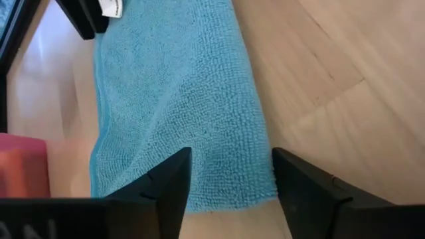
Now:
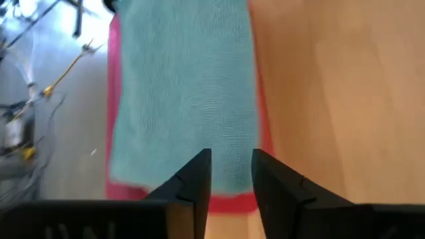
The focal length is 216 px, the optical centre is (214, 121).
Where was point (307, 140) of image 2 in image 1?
out of view
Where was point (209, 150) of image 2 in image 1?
on the gripper
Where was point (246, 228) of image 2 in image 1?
out of view
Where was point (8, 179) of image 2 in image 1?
out of view
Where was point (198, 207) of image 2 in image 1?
on the gripper
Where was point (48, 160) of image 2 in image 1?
out of view
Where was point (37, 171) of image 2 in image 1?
out of view
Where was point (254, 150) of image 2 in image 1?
on the gripper
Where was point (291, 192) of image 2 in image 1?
on the gripper
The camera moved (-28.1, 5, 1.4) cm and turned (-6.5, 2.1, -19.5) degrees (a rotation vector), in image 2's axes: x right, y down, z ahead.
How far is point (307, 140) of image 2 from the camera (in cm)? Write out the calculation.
In image 1: out of view, so can't triangulate
Estimated depth: about 20.3 cm
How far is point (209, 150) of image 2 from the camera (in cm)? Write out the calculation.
In image 1: it moves with the camera, so can't triangulate
Estimated depth: about 10.1 cm
